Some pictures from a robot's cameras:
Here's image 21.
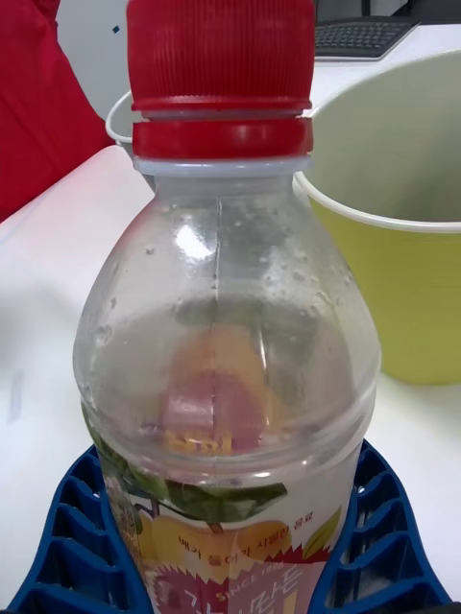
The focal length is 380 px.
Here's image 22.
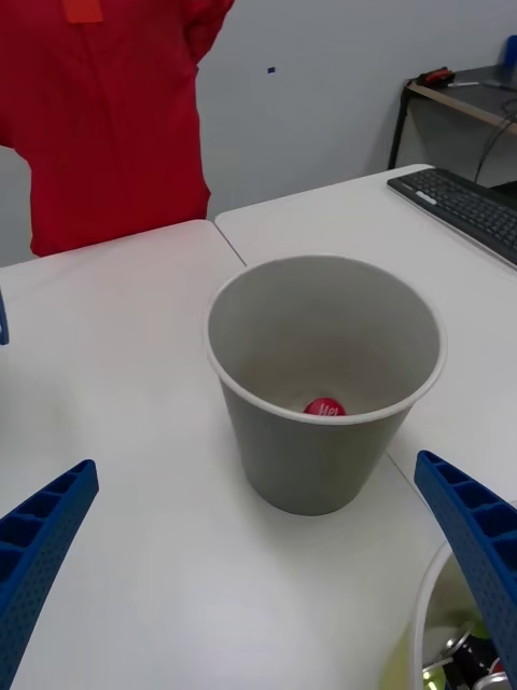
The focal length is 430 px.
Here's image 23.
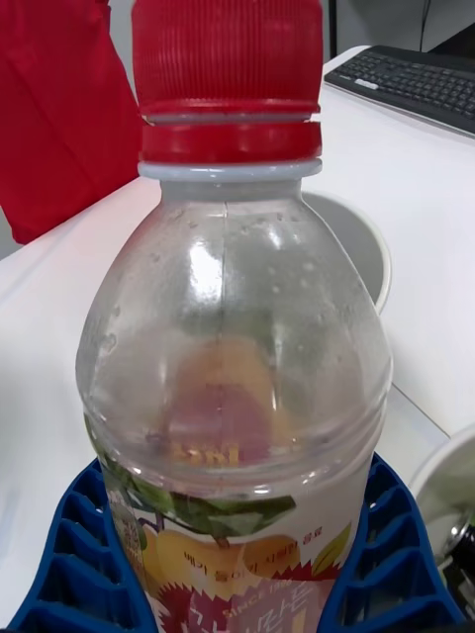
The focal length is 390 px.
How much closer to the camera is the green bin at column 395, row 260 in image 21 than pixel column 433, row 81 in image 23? 21.2 in
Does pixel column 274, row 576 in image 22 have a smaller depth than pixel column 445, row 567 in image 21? No
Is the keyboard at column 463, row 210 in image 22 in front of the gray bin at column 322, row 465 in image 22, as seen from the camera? No
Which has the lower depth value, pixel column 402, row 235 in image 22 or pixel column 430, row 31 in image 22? Pixel column 402, row 235 in image 22
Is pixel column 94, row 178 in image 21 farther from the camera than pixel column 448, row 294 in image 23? Yes
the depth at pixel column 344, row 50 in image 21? Approx. 32.6 in
